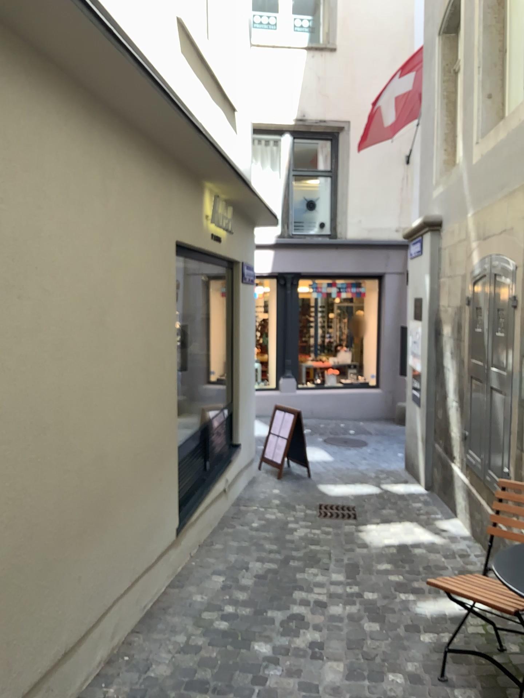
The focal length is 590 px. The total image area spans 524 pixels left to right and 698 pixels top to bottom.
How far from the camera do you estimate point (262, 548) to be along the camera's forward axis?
4.45 meters

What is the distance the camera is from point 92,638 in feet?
8.61

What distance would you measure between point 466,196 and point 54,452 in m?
3.92

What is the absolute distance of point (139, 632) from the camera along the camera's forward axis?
307 centimetres

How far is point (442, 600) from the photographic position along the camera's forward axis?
3492 mm

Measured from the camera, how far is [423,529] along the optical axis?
4.95m

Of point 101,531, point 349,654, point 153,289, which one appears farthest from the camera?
point 153,289

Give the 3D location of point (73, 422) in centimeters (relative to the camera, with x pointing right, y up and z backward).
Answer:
(-77, -31, -241)

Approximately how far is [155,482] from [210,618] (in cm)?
82

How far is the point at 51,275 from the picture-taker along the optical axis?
2203mm

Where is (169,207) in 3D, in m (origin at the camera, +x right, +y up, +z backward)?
(-0.58, 0.86, -3.62)

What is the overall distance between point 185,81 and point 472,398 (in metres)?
3.24

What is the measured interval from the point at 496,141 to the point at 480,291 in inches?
43.7

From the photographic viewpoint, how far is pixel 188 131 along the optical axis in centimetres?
297

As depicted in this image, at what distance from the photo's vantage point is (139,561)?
3248 mm

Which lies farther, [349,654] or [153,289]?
[153,289]

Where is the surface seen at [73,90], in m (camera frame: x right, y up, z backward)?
(-0.76, 1.03, -2.35)

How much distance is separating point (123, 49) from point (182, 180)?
1869 millimetres

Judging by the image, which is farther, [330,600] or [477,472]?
[477,472]

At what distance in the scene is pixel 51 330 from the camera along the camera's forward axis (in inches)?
87.0

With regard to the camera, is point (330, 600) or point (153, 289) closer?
point (153, 289)

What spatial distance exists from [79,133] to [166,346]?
136 cm

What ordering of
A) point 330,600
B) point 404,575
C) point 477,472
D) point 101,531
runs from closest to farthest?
point 101,531 < point 330,600 < point 404,575 < point 477,472
